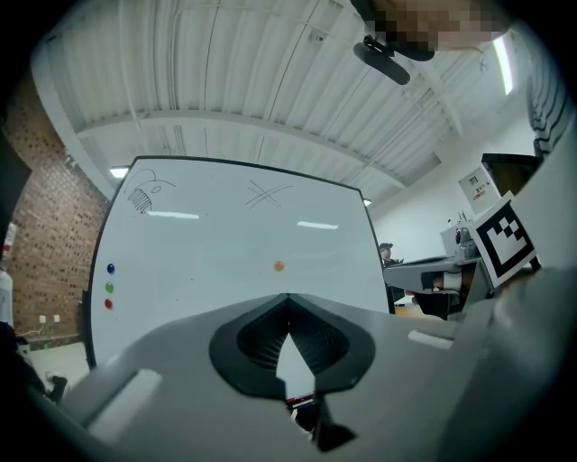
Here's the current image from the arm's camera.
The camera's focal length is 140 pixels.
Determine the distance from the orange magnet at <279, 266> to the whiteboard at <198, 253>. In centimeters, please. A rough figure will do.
25 centimeters
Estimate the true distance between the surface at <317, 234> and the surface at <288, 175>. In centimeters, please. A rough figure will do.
30 centimeters
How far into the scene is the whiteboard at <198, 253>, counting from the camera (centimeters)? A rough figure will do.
35 centimeters
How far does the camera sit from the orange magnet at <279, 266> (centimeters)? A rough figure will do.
43 centimeters
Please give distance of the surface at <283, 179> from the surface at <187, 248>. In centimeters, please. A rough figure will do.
46 centimeters
